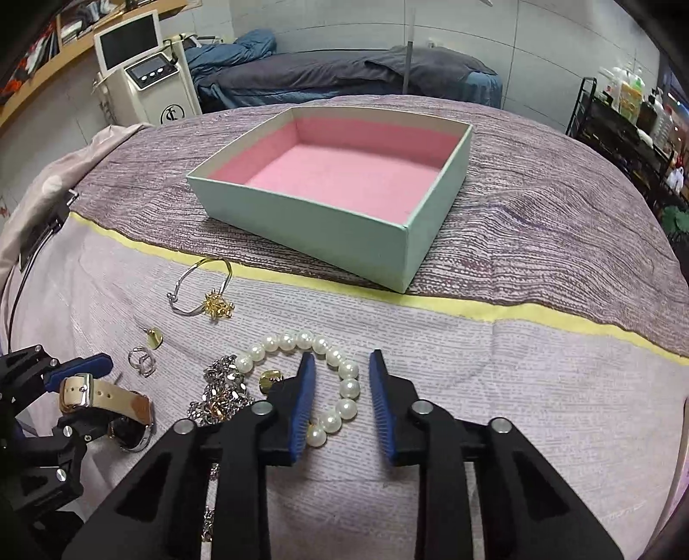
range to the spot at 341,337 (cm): 13.2
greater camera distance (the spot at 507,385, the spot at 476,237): spot at 476,237
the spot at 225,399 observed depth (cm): 11.7
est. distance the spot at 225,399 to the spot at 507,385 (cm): 13.9
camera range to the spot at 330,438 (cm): 10.3
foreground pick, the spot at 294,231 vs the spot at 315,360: spot at 315,360
